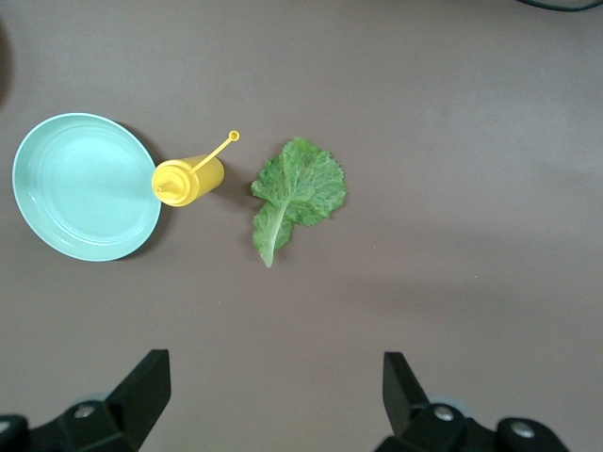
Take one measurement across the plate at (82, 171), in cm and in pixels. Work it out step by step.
True size ≈ 19.9 cm
Edges: (74, 113), (96, 261)
Apparent size = √((96 - 74)² + (261 - 113)²) = 150 px
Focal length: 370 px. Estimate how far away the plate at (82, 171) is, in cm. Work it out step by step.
Depth = focal length · true size / apparent size = 370 · 19.9 / 150 = 49.1 cm
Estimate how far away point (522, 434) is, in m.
0.092
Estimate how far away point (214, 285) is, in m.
0.540
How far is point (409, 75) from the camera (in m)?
0.470
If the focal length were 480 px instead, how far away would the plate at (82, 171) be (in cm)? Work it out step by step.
Depth = focal length · true size / apparent size = 480 · 19.9 / 150 = 63.7 cm
